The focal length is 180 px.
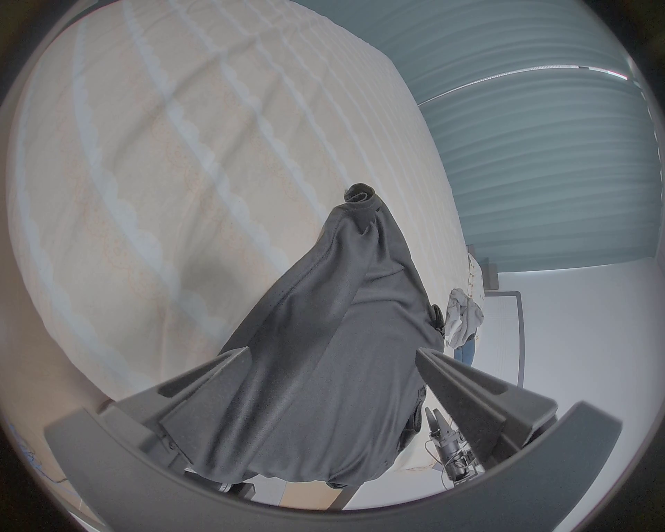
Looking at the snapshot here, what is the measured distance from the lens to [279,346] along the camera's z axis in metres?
0.139

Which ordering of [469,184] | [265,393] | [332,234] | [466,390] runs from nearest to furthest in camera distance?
1. [466,390]
2. [265,393]
3. [332,234]
4. [469,184]

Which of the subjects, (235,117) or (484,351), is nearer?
(235,117)

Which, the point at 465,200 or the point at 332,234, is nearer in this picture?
the point at 332,234

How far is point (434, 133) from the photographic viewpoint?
3.461ft

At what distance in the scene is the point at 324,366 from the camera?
0.182 m

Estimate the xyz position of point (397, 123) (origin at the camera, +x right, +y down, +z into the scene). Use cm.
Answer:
(19.1, -41.2, 41.7)

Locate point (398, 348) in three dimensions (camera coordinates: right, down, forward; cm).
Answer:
(12.2, 15.1, 29.8)

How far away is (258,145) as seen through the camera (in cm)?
14.5

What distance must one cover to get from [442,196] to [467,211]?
3.057 ft

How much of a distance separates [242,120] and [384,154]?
285 millimetres

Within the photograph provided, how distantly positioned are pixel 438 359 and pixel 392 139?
0.463 m

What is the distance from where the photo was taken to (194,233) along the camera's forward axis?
10.9 cm

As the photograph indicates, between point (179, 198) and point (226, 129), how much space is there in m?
0.078

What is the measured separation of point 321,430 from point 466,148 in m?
1.700

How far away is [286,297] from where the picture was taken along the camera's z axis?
154 mm

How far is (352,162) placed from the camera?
0.242 metres

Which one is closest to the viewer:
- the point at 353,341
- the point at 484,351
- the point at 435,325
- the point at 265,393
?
the point at 265,393

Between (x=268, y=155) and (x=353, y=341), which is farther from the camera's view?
(x=353, y=341)

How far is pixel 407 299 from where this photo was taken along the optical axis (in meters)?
0.321

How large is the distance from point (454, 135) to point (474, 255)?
3.689ft

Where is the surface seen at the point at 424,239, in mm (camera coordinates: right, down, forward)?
(241, -69, 432)

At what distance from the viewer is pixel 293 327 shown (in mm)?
145
